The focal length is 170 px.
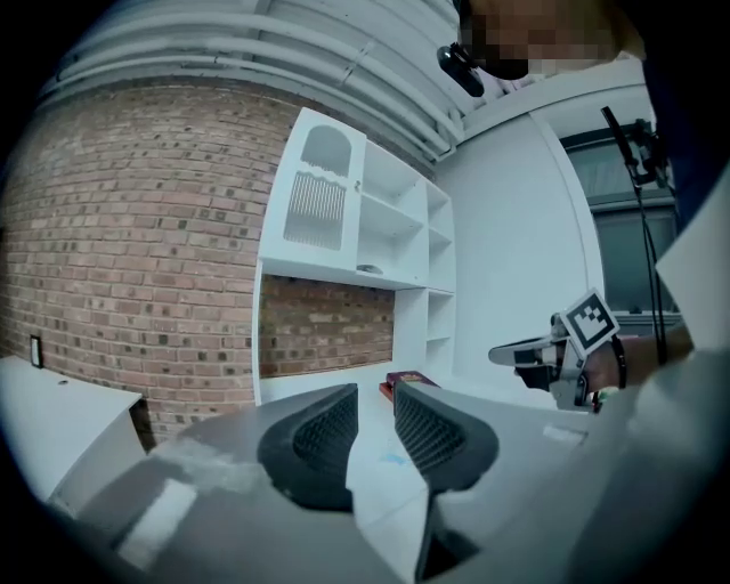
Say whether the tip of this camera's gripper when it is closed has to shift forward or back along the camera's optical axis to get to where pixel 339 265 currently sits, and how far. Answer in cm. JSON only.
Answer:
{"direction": "forward", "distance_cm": 42.2}

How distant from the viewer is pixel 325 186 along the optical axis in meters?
0.512

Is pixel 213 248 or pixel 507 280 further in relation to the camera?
pixel 507 280

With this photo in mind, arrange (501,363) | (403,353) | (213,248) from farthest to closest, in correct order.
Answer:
(403,353) → (213,248) → (501,363)

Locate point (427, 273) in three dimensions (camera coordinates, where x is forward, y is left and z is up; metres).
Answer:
(0.809, -0.282, 0.109)

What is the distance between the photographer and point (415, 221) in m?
0.794

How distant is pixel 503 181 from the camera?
91.9cm

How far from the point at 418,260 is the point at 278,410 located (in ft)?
2.834

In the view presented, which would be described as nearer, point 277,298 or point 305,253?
point 305,253

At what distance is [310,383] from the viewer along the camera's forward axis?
2.285ft

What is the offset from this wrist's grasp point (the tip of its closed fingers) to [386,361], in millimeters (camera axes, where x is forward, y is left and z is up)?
(922, -97, -357)

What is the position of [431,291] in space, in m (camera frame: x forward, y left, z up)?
(0.832, -0.313, 0.020)

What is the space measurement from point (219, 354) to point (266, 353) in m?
0.199

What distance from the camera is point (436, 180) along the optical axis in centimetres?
141.5

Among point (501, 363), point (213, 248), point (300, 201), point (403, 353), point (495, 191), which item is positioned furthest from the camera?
point (495, 191)

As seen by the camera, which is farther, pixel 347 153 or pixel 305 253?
pixel 347 153

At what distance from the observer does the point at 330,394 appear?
0.304ft

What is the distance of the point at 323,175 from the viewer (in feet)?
1.654

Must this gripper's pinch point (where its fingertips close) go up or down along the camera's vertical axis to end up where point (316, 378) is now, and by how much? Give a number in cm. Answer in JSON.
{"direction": "down", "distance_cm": 32.0}

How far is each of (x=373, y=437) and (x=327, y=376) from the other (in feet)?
1.246

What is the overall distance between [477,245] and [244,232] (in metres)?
1.408

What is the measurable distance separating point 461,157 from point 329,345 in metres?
1.836

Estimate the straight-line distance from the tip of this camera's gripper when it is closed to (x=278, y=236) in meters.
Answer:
0.464

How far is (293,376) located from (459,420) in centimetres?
76.6

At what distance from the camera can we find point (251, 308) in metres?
0.642

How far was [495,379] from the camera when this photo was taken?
2.729 feet

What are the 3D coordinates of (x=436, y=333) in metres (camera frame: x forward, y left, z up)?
(1.019, -0.417, -0.238)
